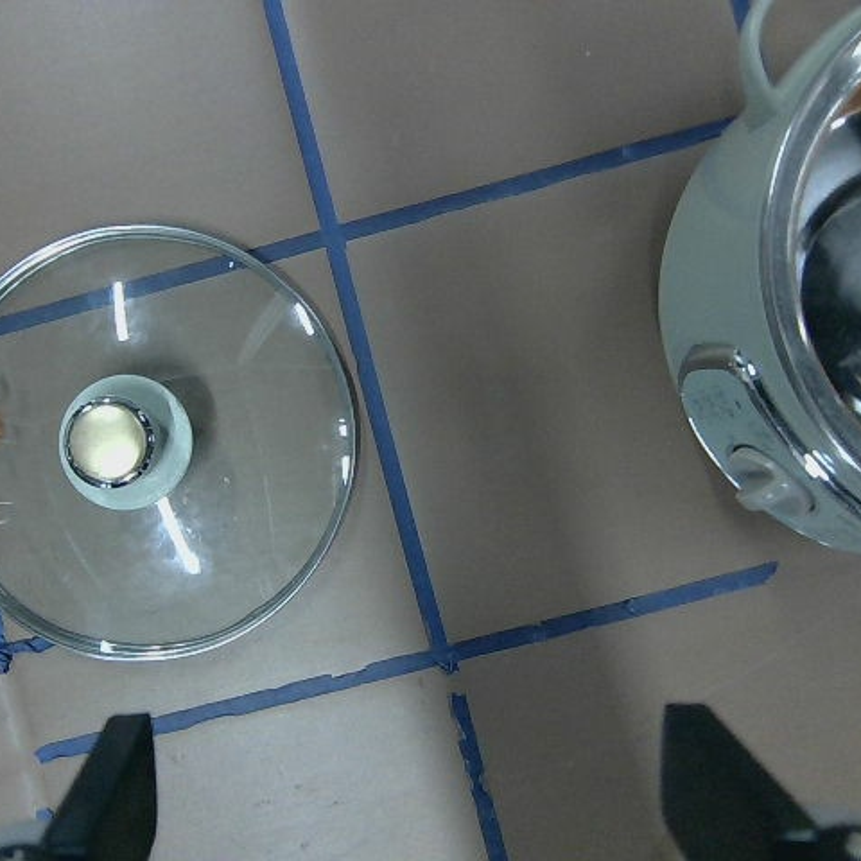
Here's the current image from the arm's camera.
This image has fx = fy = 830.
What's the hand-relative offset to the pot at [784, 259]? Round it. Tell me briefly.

0.16 m right, 0.11 m up and 0.18 m forward, relative to the hand.

